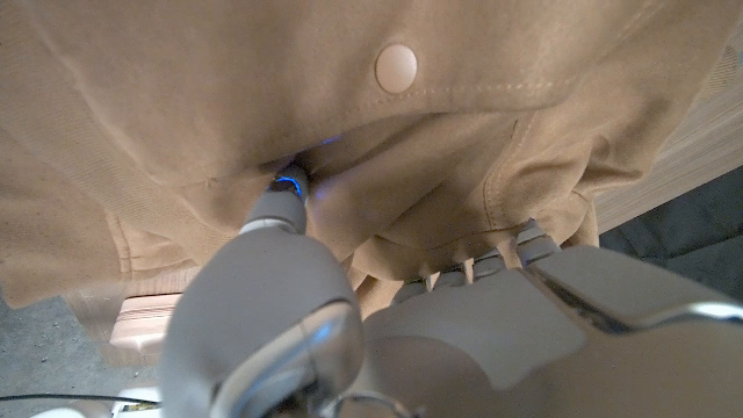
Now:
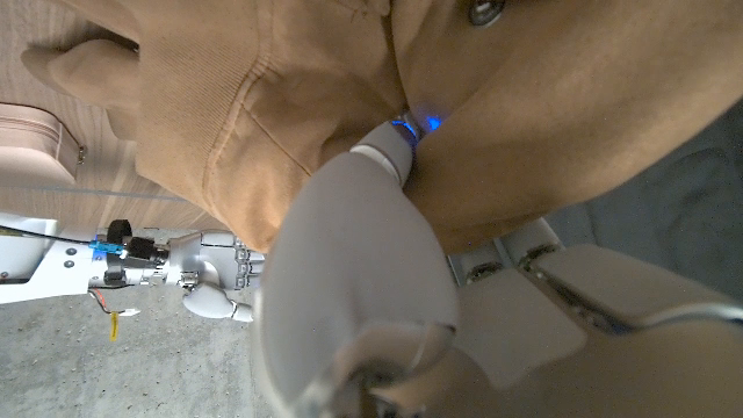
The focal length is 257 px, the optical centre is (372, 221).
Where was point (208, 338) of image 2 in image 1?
out of view
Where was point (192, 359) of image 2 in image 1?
out of view
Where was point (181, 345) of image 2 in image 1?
out of view
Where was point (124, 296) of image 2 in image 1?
out of view
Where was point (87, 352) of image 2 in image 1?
out of view
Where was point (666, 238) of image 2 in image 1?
out of view
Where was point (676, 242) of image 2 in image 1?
out of view
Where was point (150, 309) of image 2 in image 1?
out of view
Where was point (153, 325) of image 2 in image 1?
out of view
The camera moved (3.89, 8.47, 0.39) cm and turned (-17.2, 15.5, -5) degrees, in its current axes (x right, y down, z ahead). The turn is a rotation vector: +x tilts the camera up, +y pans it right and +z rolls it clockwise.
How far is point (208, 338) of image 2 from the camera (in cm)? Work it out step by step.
Match in image 1: out of view, so can't triangulate
Depth ≈ 76.9 cm
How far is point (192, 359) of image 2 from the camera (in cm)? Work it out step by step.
Match in image 1: out of view, so can't triangulate
Depth ≈ 72.5 cm
